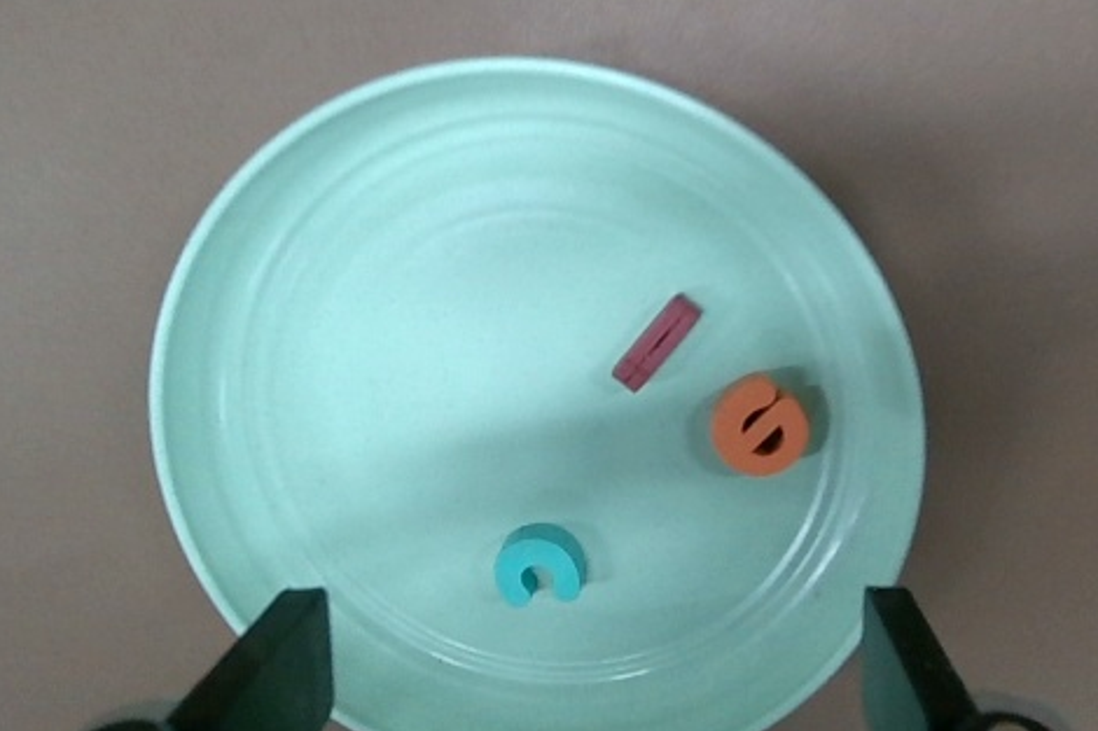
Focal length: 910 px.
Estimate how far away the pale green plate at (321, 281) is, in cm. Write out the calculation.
Physical size ~ 19.7 cm
Edges: (249, 163), (827, 675)
Apparent size = sqrt((827 - 249)**2 + (675 - 163)**2) = 772 px
Distance = focal length * physical size / apparent size = 910 * 19.7 / 772 = 23.2 cm
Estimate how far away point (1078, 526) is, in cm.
25.3
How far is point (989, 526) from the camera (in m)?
0.254
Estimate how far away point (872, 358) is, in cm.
22.4
